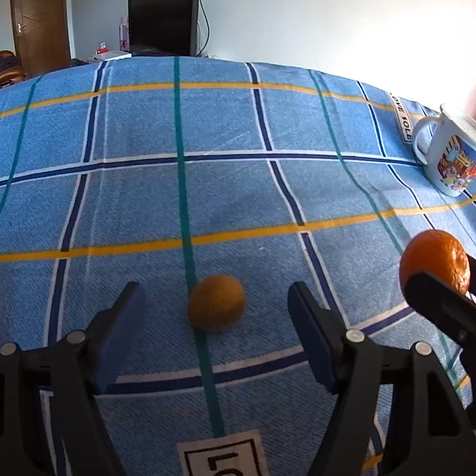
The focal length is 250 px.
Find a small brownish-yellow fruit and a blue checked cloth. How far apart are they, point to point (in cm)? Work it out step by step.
Small brownish-yellow fruit: at (217, 299), depth ≈ 10.8 cm
Blue checked cloth: at (166, 173), depth ≈ 18.5 cm
Difference across the image ≈ 7.9 cm
Depth difference = 18.5 − 10.8 = 7.7 cm
Distance = √(difference across the image² + depth difference²) = √(7.9² + 7.7²) = 11.0 cm
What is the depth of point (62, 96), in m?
0.189
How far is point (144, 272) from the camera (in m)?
0.134
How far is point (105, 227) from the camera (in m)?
0.150
